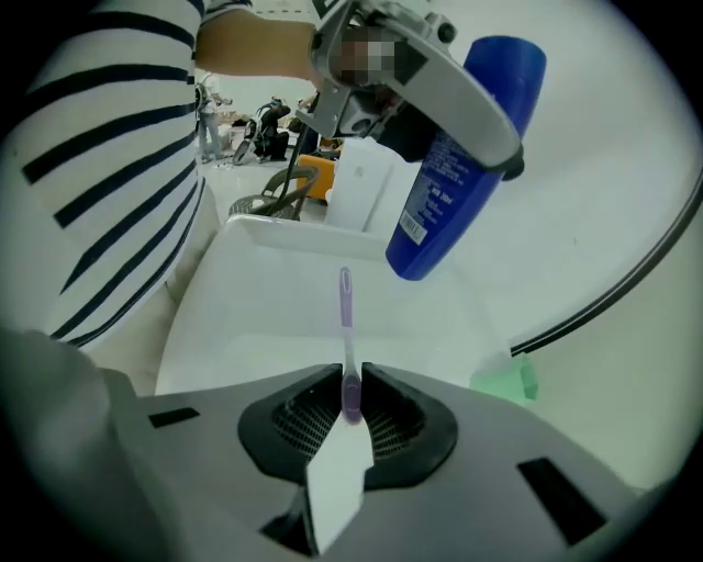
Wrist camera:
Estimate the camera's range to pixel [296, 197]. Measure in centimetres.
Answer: I'd estimate 68.7 centimetres.
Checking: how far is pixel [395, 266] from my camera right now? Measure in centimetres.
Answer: 14.0 centimetres from the camera.
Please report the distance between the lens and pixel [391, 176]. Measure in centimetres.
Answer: 90.0 centimetres or so.
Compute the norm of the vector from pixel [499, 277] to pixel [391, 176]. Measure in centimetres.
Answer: ~88.6 centimetres
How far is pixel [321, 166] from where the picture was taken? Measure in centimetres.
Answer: About 130.7 centimetres.
